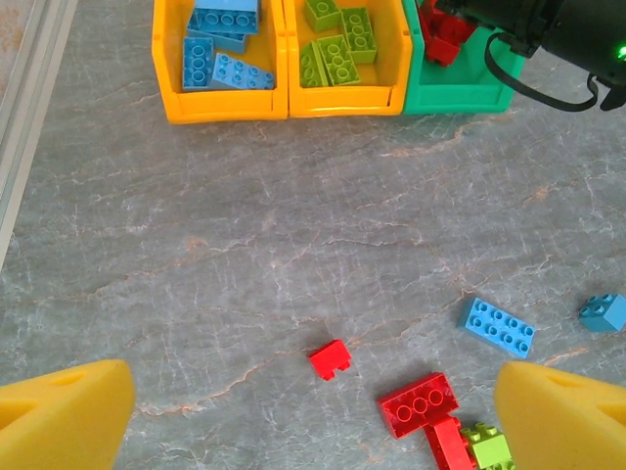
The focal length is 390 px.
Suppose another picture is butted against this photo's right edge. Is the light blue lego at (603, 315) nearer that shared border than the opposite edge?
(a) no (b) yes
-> (b)
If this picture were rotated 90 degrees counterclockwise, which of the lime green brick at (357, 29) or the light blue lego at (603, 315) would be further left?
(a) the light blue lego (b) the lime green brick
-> (b)
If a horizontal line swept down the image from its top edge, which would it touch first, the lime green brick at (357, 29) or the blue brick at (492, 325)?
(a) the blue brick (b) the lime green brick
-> (b)
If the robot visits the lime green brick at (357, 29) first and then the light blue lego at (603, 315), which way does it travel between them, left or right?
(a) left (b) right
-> (b)
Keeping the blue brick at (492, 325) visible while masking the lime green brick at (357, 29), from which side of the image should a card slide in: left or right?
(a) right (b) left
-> (b)
